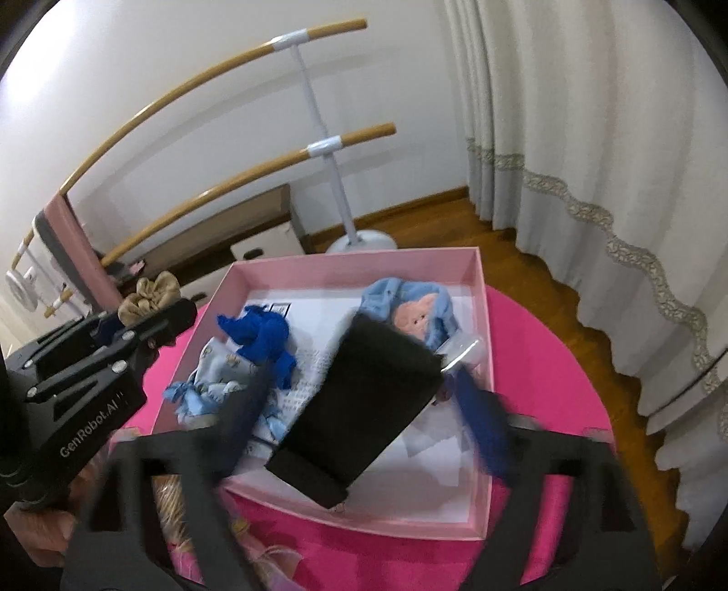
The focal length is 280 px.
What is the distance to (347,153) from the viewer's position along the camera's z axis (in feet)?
4.22

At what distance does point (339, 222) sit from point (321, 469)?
1.50 m

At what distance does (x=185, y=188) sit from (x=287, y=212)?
0.63m

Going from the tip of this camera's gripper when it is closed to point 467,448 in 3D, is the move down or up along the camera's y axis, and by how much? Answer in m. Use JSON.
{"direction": "down", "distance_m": 0.076}

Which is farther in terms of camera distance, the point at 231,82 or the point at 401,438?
the point at 231,82

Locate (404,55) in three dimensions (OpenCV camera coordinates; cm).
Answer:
(20.4, -112.1, 95.6)

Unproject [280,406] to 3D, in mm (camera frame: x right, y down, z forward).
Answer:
(-72, 100, 226)

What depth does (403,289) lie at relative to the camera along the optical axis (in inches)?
10.26

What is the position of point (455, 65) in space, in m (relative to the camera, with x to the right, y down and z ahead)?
(0.478, -1.157, 1.012)

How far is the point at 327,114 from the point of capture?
111.5 cm

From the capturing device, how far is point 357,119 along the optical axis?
1.17m

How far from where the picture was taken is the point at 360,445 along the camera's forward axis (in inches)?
4.43

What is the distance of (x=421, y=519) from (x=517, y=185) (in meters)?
1.27

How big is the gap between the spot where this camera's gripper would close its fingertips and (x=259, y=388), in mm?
54

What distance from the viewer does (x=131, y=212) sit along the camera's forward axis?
110.8 centimetres

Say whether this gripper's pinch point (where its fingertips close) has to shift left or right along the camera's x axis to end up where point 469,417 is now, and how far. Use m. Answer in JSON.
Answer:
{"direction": "right", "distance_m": 0.036}

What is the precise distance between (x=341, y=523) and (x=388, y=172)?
1.51m

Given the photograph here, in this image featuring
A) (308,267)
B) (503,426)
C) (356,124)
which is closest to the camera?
(503,426)

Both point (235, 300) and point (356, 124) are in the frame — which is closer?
point (235, 300)

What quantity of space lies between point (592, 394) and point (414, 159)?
57.87 inches

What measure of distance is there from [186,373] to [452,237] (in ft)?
4.46

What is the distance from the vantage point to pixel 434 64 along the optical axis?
3.291 feet

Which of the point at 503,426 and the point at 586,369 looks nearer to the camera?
the point at 503,426

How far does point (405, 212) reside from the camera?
1593 mm

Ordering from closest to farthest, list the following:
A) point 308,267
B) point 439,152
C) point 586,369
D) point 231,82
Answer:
point 308,267
point 586,369
point 231,82
point 439,152

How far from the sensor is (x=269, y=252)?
1.18 metres

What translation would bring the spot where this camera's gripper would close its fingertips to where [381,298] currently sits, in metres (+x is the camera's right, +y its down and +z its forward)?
(0.017, -0.032, 0.119)
